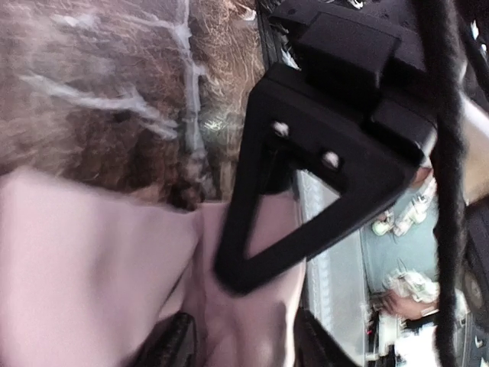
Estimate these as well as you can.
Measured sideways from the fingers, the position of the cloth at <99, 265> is 4.6 centimetres left.
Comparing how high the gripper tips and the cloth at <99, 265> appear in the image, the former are lower.
